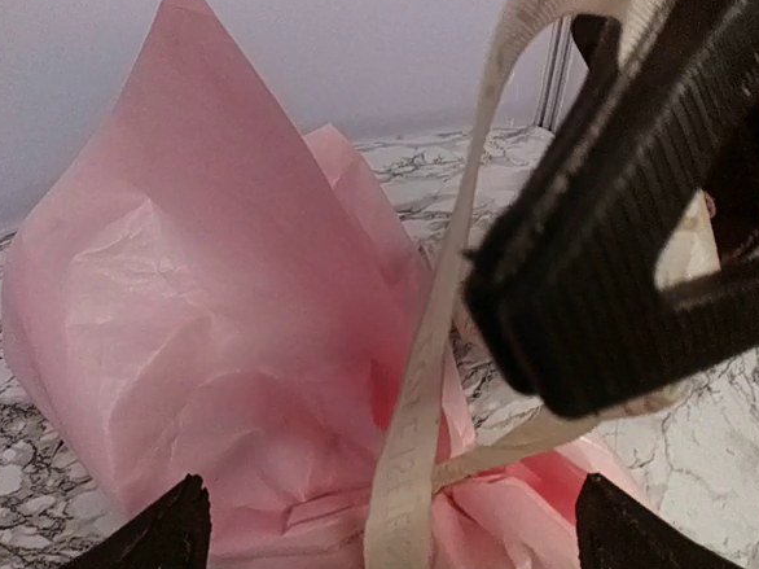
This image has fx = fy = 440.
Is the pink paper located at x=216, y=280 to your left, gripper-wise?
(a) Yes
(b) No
a

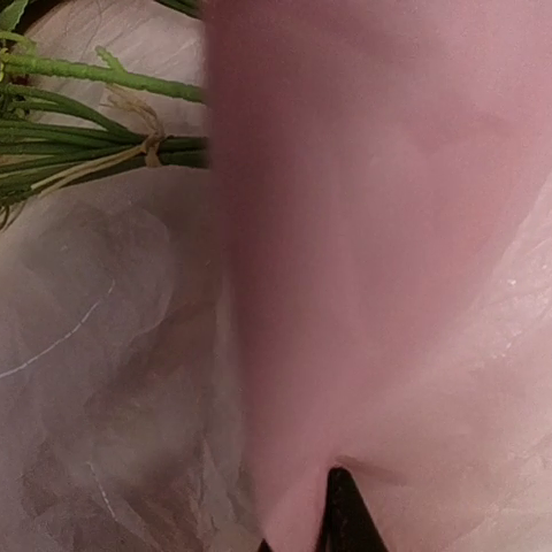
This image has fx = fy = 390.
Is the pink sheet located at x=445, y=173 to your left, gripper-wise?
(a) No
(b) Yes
a

